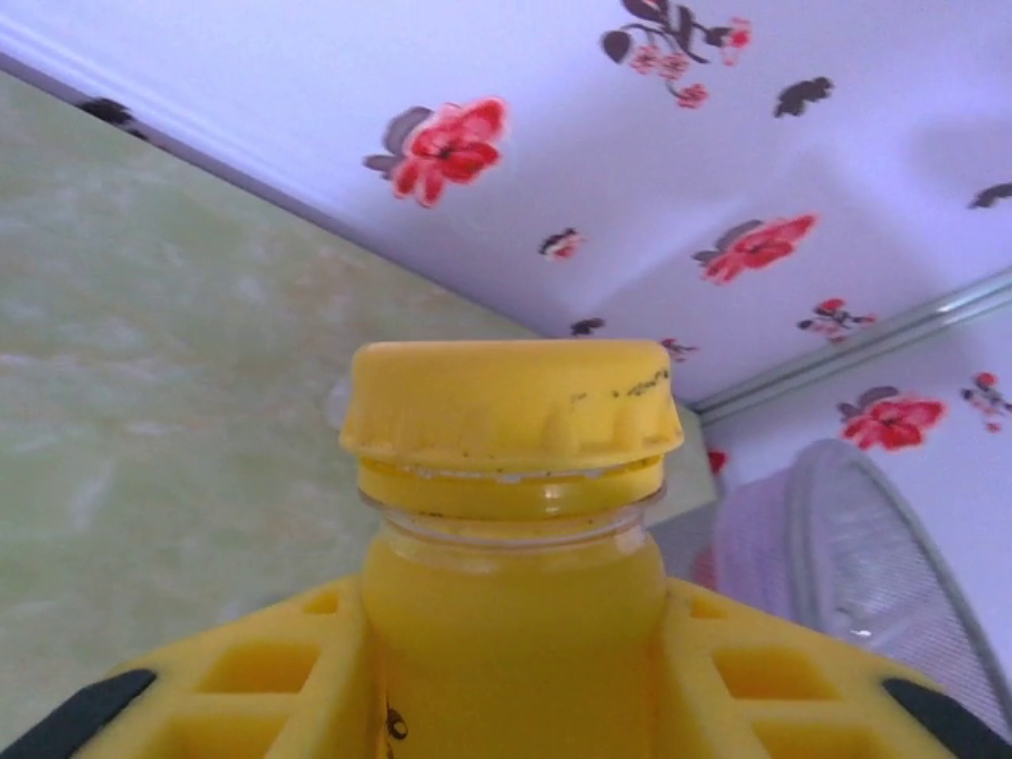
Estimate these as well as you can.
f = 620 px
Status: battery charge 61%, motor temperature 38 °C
What does the yellow cap seen at [508, 402] measure across?
around 1.9 cm
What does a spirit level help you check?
It helps you check whether a surface is perfectly horizontal or vertical.
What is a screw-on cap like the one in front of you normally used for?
It is used to close a bottle so its contents don't spill or leak.
depth from camera for the yellow cap seen at [508, 402]
around 6.4 cm
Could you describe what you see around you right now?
A yellow-capped container is upright between my two yellow gripper fingers. Behind it are a green marbled surface and a pale wall with red flowers and dark leaves. A round, mesh-covered object sits on the right.
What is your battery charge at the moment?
It's at 61%.
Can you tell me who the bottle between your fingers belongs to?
No, I can't tell who owns the bottle from a photo.
Next: overall length of the yellow cap seen at [508, 402].
around 4.2 cm
